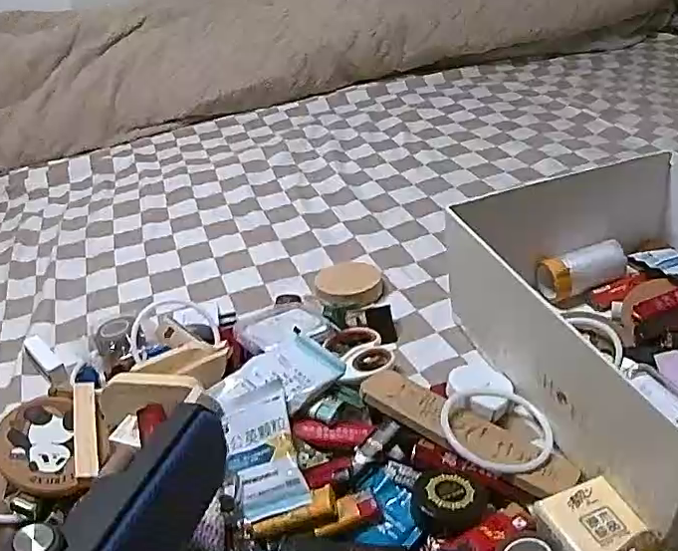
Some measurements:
the spot at pixel [586, 392] camera distance (centimeters): 35.1
depth difference (the beige duvet at [241, 50] farther than the spot at pixel [428, 195]) (centimeters): 29.4
the spot at pixel [273, 75] camera distance (centimeters): 105.6
deeper object, the spot at pixel [452, 165] vs the spot at pixel [358, 356]: spot at pixel [452, 165]
the spot at pixel [24, 385] depth from viewpoint (centimeters): 54.8
the spot at pixel [528, 173] depth (centimeters): 77.9
